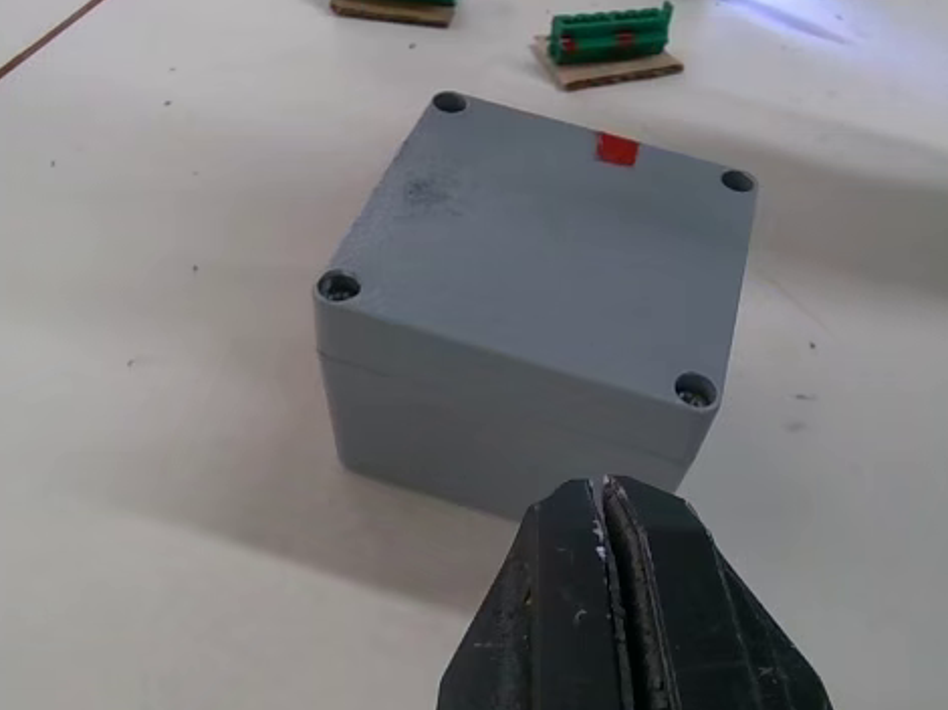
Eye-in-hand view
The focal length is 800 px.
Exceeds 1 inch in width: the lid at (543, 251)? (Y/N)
Y
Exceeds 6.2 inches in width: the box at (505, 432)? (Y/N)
N
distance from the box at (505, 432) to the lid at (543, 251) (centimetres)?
The distance is about 3.7 centimetres.
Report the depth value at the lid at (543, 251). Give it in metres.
The lid at (543, 251) sits about 0.157 metres away.
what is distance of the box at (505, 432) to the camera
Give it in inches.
Close to 6.2 inches.
